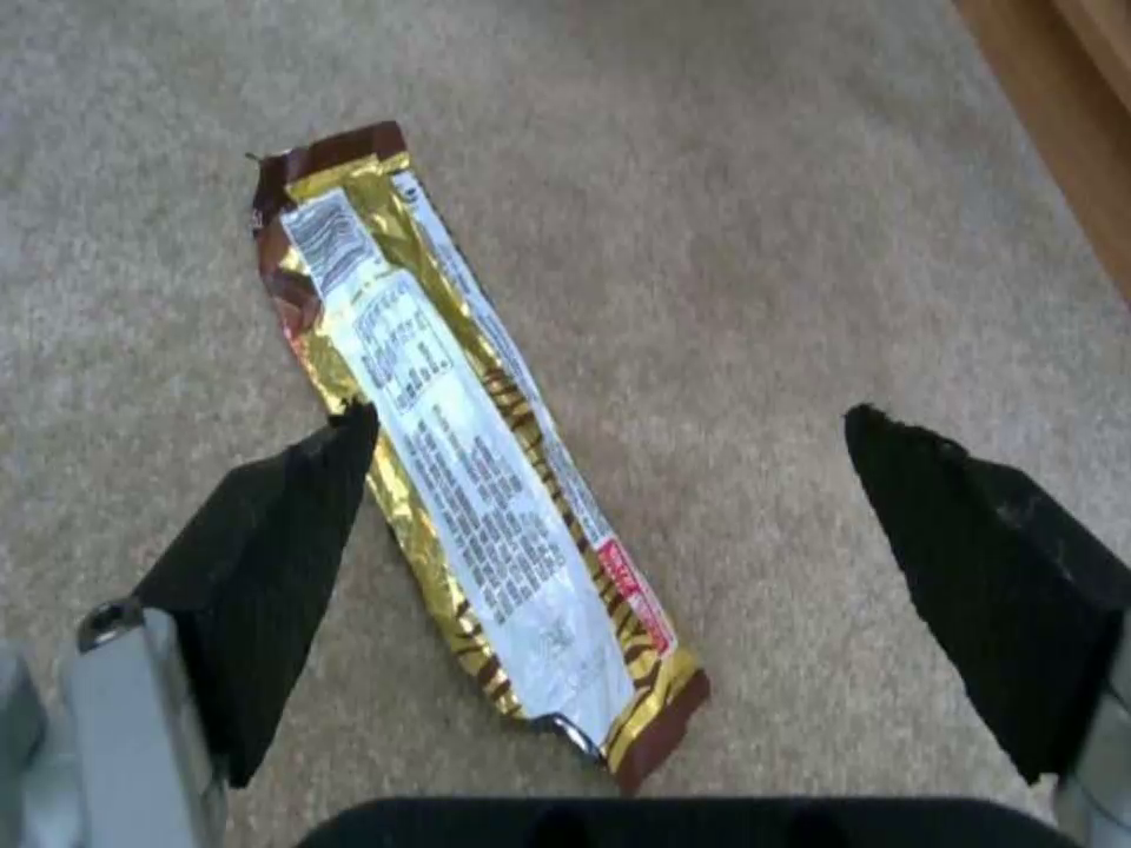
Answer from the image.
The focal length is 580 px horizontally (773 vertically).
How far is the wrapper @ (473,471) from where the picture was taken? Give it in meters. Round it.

Estimated at 0.19 m.

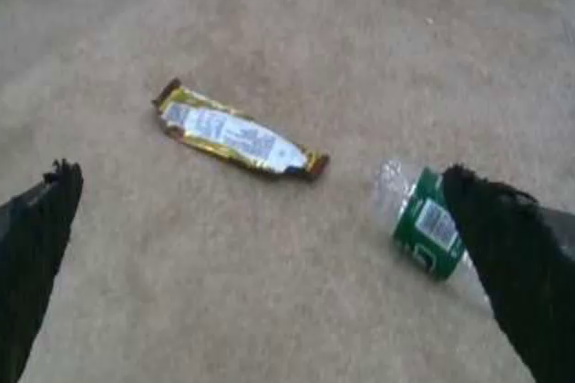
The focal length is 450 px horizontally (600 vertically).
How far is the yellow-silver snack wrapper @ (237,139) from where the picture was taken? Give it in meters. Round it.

Estimated at 0.49 m.

